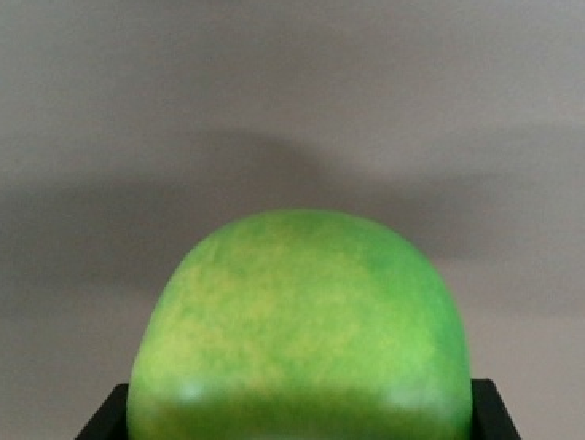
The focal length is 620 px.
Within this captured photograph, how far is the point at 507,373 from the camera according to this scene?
262mm

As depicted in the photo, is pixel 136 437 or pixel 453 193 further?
pixel 453 193

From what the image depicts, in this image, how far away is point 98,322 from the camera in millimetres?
270

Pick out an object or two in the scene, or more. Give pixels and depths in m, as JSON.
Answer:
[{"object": "apple", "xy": [300, 380], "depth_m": 0.119}]

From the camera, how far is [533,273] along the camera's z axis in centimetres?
23.6

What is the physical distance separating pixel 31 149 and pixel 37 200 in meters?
0.021

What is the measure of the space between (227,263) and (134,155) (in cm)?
11.2

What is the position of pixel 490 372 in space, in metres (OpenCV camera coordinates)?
(0.085, 0.065, 0.262)

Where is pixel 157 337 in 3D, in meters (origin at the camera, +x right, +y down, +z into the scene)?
(-0.028, 0.024, 0.132)

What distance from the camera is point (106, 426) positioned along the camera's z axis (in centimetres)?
13.6

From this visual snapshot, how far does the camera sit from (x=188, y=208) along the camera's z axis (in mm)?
237

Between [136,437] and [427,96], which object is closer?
[136,437]

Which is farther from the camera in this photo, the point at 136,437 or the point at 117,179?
the point at 117,179

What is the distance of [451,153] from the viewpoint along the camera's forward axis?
8.45 inches

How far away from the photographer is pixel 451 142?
0.213 m

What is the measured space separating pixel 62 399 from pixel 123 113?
0.479ft

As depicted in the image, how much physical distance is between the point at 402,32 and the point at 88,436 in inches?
5.71

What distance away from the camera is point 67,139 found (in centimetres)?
22.9
